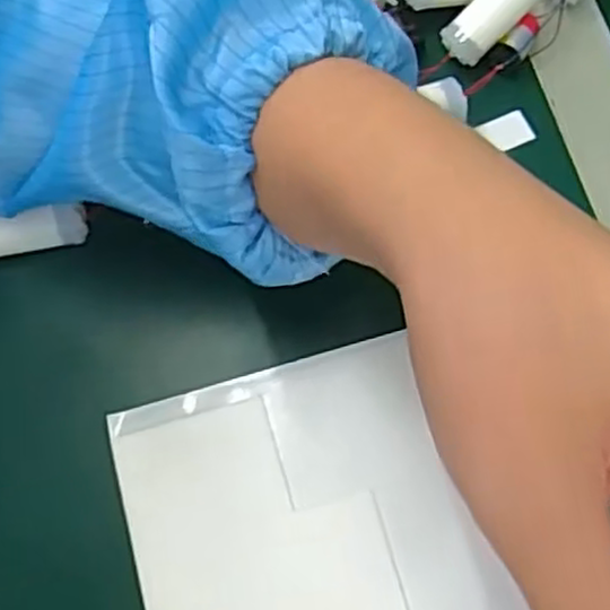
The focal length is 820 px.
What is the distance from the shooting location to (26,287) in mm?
342

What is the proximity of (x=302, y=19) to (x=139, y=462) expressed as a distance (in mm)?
184

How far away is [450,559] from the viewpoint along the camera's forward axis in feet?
1.02

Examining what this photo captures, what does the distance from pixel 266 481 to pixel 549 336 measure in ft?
0.56

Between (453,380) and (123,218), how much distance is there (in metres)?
0.20

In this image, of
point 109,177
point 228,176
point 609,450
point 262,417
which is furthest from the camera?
point 262,417

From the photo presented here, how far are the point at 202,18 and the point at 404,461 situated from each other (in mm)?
185

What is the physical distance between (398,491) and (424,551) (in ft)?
0.07

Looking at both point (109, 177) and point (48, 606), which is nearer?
point (109, 177)

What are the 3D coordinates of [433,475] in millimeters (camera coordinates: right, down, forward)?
(49, 64, 317)

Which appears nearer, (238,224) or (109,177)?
(238,224)

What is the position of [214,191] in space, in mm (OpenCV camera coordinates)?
(-24, -31, 220)

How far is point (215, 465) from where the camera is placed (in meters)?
0.32

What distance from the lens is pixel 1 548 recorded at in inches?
14.01

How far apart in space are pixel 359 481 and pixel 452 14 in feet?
0.68

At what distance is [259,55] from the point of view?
21.3cm

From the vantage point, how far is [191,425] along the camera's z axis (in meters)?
0.32

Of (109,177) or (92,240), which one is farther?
(92,240)

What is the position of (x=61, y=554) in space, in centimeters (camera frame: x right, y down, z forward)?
(-10.1, 10.3, 35.9)

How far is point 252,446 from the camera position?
32.1 centimetres

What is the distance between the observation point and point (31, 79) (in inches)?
9.96

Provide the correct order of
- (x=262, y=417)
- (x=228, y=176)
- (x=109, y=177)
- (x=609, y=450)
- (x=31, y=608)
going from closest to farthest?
1. (x=609, y=450)
2. (x=228, y=176)
3. (x=109, y=177)
4. (x=262, y=417)
5. (x=31, y=608)

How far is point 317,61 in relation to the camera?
215mm
